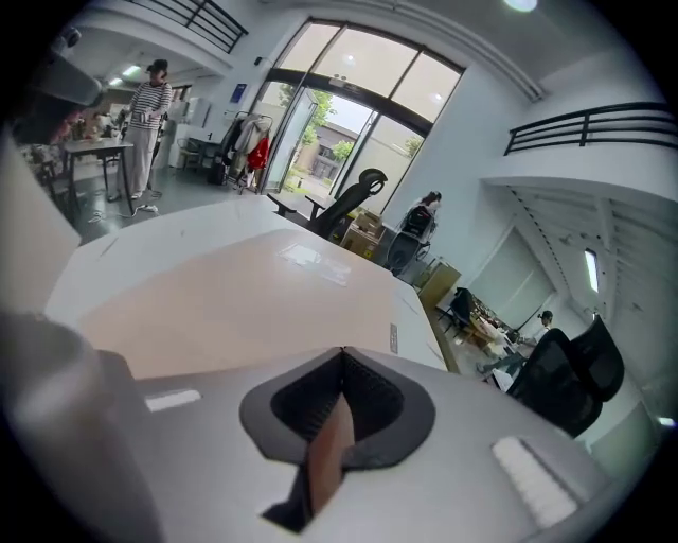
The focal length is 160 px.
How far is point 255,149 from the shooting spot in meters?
2.07

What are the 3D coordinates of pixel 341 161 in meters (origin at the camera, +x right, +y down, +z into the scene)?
(-0.008, -1.995, 2.647)

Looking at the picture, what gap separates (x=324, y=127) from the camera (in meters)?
2.47

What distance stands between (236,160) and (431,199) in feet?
12.10

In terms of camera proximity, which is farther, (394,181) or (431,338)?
(394,181)

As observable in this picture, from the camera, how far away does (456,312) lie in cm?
244.2

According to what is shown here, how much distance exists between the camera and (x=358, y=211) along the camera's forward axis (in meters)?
2.81

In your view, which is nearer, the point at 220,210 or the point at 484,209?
the point at 220,210

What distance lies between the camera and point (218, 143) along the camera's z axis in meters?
2.16

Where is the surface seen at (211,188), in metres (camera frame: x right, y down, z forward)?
(-2.231, -1.373, 2.094)

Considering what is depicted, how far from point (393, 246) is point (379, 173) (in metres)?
1.04

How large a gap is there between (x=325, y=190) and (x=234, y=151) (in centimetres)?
187.2

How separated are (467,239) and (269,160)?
389.6 centimetres

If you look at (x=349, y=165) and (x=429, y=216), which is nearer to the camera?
(x=429, y=216)

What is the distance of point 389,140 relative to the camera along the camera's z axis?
2.24 m

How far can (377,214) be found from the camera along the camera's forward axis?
246.2 centimetres

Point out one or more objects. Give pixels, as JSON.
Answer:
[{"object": "folder", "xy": [317, 264]}]

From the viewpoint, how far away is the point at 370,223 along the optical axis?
7.795ft
